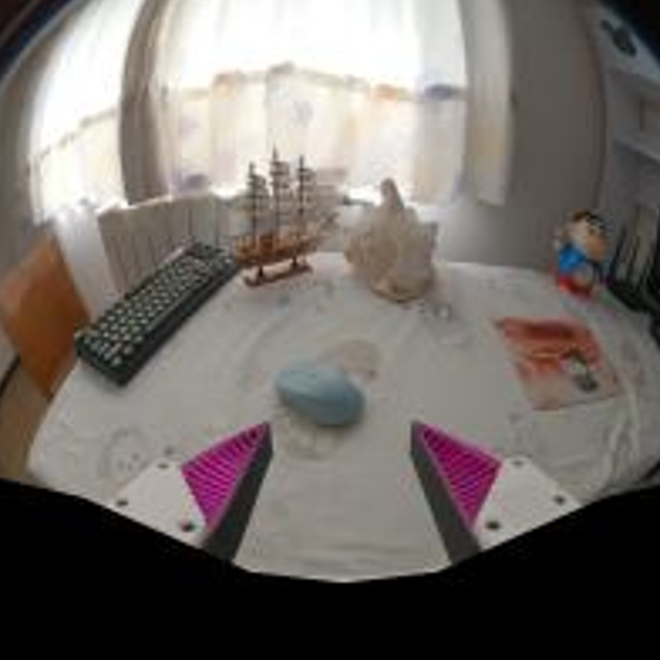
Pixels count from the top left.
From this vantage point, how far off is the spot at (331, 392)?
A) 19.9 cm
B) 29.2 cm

B) 29.2 cm

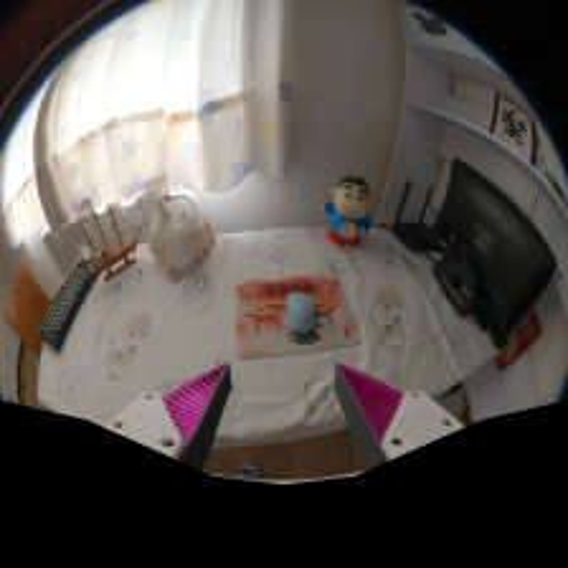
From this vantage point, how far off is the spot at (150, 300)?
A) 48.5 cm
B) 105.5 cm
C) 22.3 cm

A) 48.5 cm

